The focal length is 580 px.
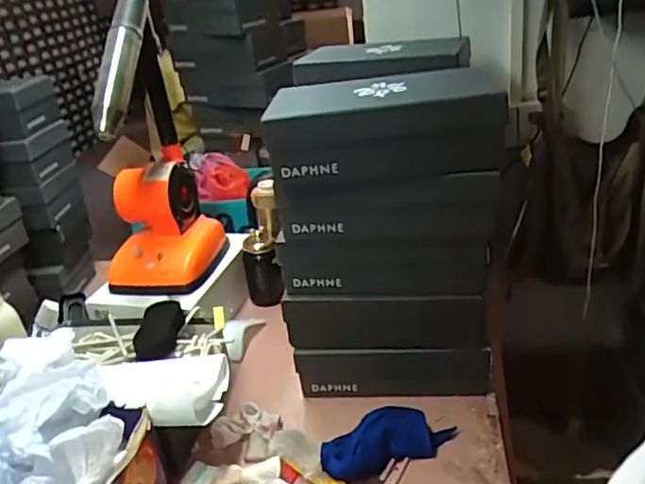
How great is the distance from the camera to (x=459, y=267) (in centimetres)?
81.9

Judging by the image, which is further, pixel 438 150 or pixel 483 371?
pixel 483 371

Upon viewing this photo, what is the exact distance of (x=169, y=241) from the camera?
1.08 metres

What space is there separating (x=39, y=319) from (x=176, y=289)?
0.950ft

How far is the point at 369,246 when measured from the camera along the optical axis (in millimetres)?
809

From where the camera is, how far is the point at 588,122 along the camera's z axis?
116.7 centimetres

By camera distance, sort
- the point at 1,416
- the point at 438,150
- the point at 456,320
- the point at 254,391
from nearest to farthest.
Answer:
the point at 1,416 < the point at 438,150 < the point at 456,320 < the point at 254,391

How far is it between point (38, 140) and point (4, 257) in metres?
0.23

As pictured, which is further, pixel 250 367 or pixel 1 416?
pixel 250 367

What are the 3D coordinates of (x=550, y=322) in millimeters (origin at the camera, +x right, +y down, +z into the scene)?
(521, 185, 1333)

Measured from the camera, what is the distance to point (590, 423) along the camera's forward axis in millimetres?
1396

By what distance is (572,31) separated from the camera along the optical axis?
1169 millimetres

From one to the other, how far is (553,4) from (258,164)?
2.473 feet

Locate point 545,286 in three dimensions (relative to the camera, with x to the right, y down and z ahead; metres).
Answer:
(0.506, 0.102, 1.321)

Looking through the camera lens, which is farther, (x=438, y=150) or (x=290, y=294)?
(x=290, y=294)

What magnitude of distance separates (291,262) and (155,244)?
13.45 inches

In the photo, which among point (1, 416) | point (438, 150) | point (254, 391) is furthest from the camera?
point (254, 391)

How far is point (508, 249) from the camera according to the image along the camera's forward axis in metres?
1.27

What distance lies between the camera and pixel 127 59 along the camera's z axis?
2.966ft

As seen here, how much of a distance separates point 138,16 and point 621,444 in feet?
4.55

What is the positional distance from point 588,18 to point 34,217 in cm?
113.2

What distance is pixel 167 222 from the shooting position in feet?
3.48

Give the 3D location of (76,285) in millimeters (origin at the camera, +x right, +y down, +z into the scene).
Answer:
(-536, 93, 1266)
